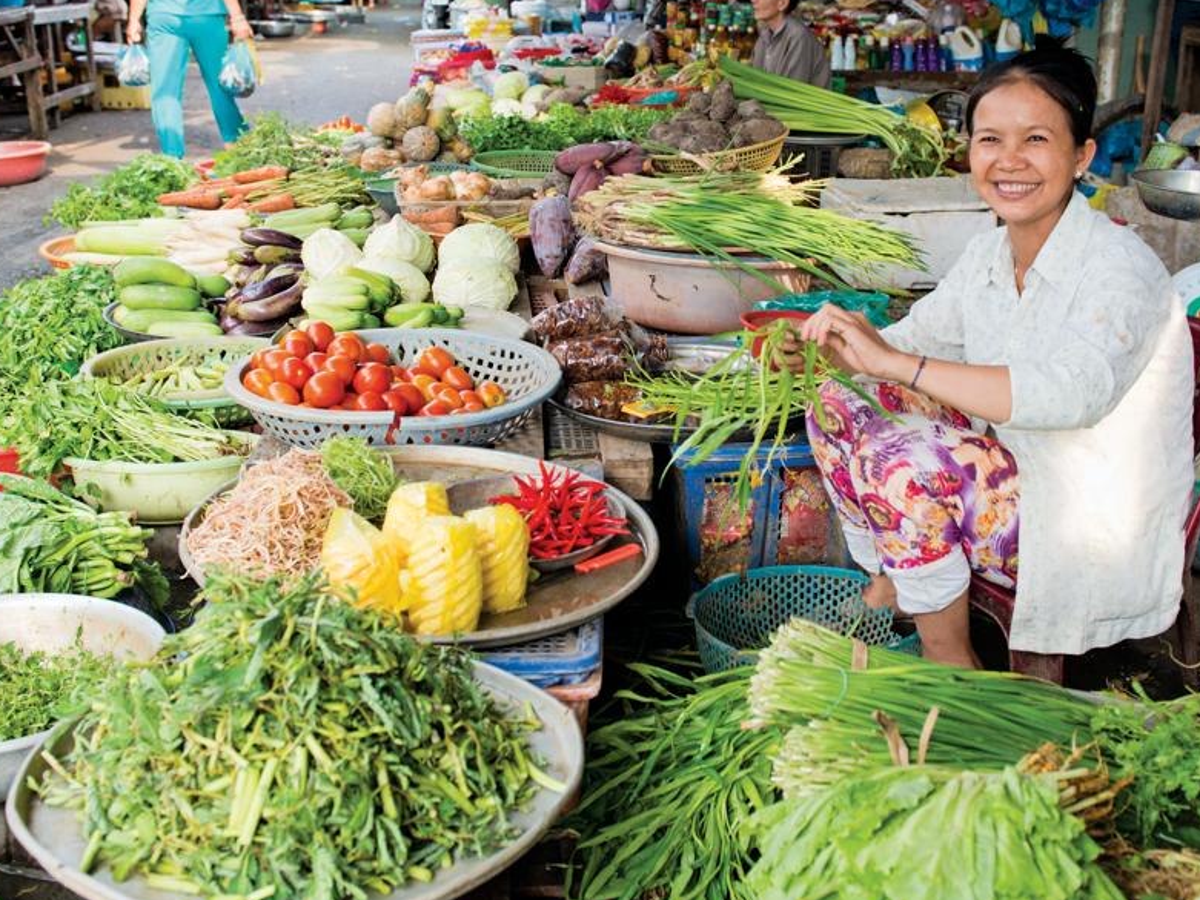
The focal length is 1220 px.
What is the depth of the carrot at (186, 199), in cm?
561.3
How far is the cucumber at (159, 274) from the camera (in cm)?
426.6
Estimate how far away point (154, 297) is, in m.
4.215
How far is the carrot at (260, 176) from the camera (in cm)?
578.5
